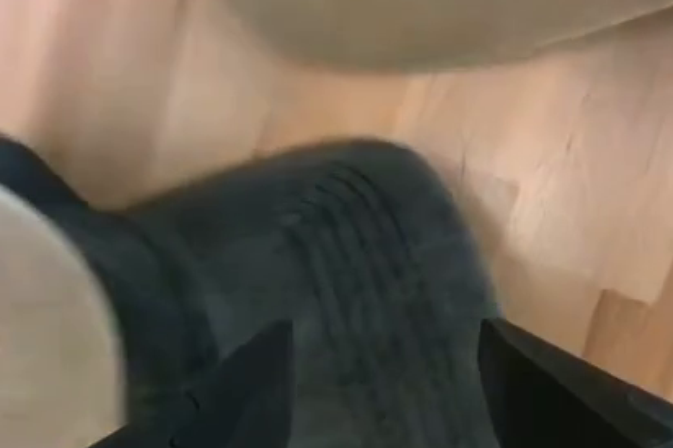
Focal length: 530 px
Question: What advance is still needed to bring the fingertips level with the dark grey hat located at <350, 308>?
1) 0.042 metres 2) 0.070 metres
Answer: 1

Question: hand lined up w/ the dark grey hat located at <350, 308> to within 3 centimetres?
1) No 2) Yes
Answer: 2

